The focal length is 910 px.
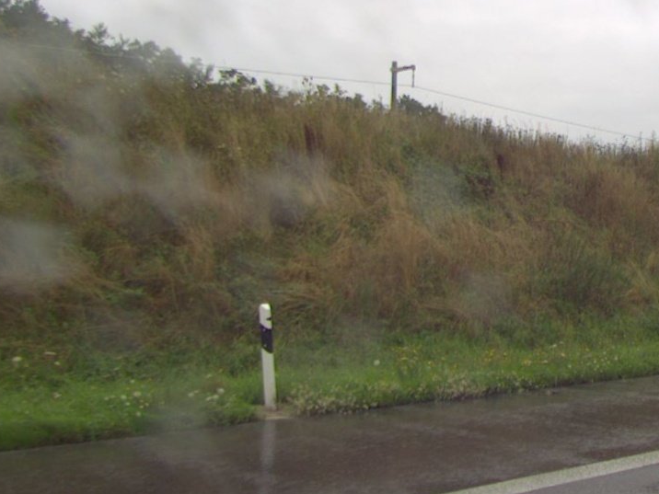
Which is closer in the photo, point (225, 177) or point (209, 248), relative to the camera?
point (209, 248)

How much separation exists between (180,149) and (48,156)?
2.10 meters

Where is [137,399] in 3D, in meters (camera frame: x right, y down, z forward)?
(-1.78, 1.40, 9.06)

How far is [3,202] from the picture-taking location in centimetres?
1275

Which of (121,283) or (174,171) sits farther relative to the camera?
(174,171)

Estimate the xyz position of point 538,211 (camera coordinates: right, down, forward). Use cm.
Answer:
(449, -74, 1917)

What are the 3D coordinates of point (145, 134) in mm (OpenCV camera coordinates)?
(-2866, -1734, 15369)

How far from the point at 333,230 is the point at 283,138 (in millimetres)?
2830

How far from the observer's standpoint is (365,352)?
13.0 m

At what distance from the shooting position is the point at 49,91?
16.5 metres

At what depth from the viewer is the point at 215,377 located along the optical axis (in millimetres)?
9799

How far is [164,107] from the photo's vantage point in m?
17.4

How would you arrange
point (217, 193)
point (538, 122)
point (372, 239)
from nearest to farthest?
point (217, 193) < point (372, 239) < point (538, 122)

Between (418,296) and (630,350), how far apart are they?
148 inches

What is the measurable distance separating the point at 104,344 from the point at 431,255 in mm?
6287

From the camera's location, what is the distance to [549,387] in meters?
10.6

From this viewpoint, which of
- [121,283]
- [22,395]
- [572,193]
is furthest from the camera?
[572,193]

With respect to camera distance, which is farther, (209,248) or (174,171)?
(174,171)

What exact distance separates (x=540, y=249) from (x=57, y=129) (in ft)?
29.6

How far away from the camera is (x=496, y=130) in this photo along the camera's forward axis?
22.1 meters

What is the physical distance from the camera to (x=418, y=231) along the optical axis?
15390 mm

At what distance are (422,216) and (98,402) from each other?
9.41m

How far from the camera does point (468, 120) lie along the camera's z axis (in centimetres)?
2224
